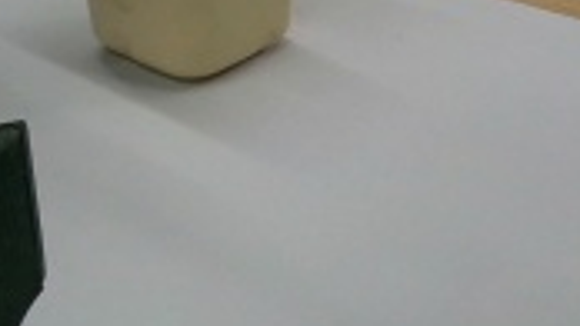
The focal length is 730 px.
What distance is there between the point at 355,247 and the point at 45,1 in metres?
0.269

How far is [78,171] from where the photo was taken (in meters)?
0.281

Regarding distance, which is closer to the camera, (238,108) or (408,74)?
(238,108)

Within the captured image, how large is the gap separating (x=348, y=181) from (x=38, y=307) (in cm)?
11.8

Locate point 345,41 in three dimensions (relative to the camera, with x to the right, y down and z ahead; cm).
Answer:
(2.9, -6.5, 38.2)

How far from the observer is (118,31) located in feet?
1.132

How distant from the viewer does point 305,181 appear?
0.278 meters

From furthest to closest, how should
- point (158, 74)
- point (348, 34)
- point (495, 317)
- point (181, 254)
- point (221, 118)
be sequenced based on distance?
1. point (348, 34)
2. point (158, 74)
3. point (221, 118)
4. point (181, 254)
5. point (495, 317)

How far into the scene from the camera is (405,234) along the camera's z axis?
0.253m

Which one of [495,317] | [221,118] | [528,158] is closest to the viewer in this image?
[495,317]

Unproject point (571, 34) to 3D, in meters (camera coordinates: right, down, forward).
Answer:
(0.157, -0.071, 0.394)

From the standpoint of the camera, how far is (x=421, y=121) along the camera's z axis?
0.316 meters

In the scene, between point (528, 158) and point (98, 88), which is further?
point (98, 88)

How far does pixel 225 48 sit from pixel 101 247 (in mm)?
123

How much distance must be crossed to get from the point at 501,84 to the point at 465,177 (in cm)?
8.3

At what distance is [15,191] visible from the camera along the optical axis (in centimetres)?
8.5

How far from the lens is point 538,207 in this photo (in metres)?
0.266

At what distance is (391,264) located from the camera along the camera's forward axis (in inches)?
9.45

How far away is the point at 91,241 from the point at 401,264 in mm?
104

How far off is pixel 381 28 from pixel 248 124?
0.412 feet

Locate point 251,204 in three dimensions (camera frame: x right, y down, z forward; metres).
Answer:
(-0.014, 0.015, 0.266)

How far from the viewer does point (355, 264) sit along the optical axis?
0.241 meters
